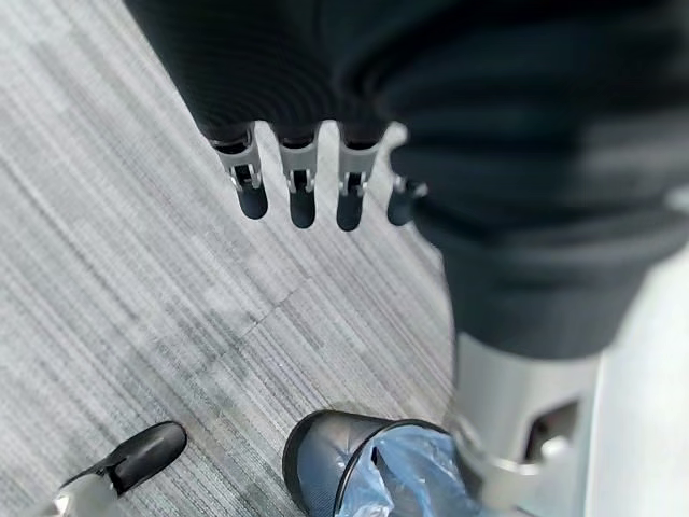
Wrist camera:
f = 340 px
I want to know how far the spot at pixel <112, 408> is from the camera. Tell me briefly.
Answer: Roughly 52.2 cm from the viewpoint.
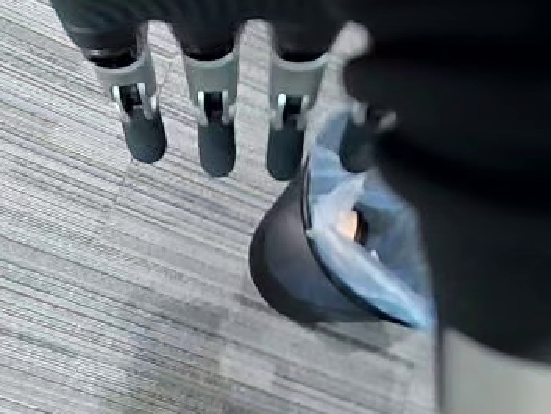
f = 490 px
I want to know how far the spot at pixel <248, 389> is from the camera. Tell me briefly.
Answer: Roughly 62.1 cm from the viewpoint.
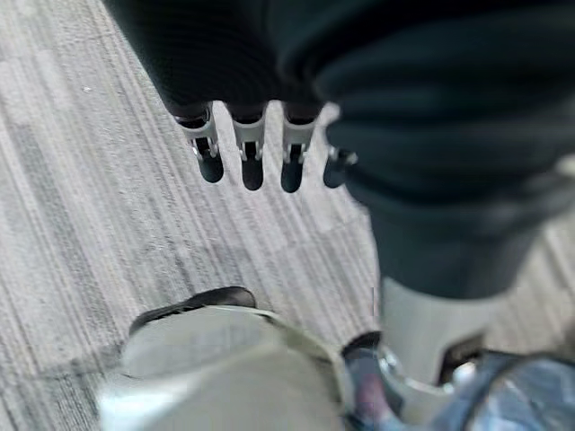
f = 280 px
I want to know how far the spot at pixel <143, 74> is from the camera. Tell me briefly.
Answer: Roughly 46.0 cm from the viewpoint.
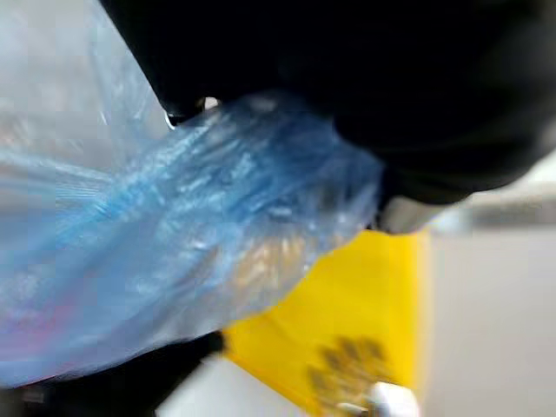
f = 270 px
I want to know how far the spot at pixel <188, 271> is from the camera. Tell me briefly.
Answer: Roughly 9.8 cm from the viewpoint.
